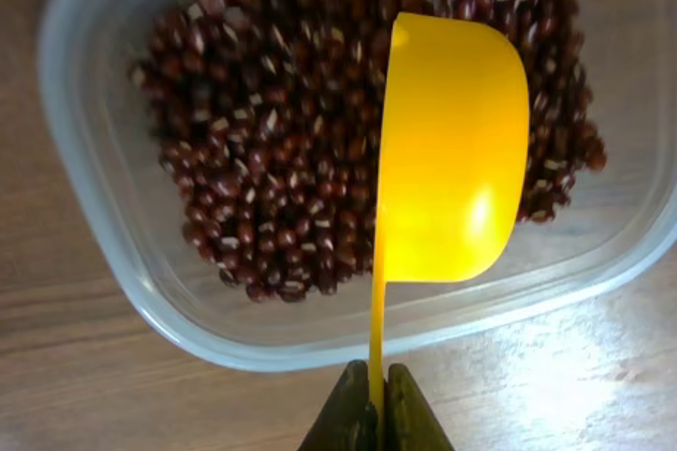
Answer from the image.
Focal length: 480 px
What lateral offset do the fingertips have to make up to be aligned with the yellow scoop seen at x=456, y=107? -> 1.6 centimeters right
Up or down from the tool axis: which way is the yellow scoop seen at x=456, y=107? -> up
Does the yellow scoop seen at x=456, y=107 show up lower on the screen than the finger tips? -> no
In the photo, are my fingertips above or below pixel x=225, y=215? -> below
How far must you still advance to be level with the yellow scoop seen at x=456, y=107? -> 2.9 centimeters
